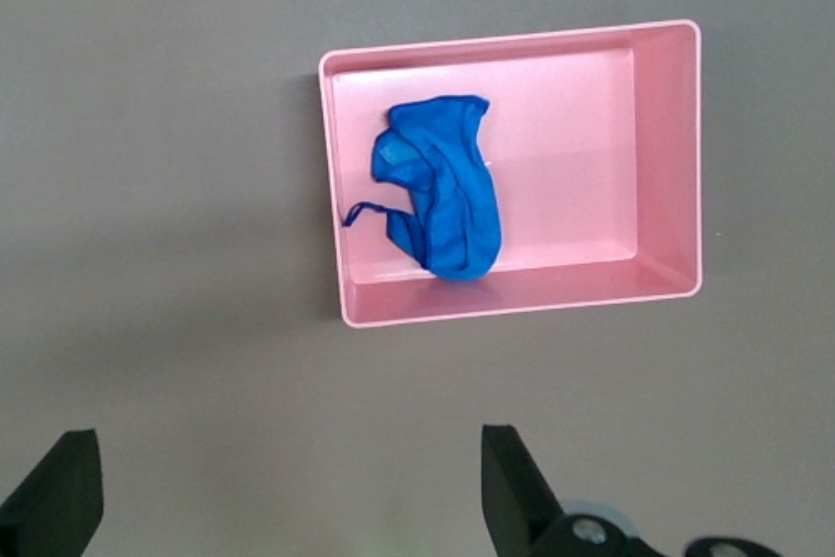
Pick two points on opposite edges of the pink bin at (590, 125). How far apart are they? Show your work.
Physical size ≈ 33.6 cm
Edges: (333, 190), (698, 158)
Apparent size = sqrt((698 - 333)^2 + (190 - 158)^2) = 366 px
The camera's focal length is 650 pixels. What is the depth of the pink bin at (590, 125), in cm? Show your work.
Depth = focal length * physical size / apparent size = 650 * 33.6 / 366 = 59.7 cm
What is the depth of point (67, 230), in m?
0.658
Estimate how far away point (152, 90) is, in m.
0.637
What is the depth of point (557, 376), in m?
0.685
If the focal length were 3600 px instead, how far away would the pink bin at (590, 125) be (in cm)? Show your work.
Depth = focal length * physical size / apparent size = 3600 * 33.6 / 366 = 330.5 cm
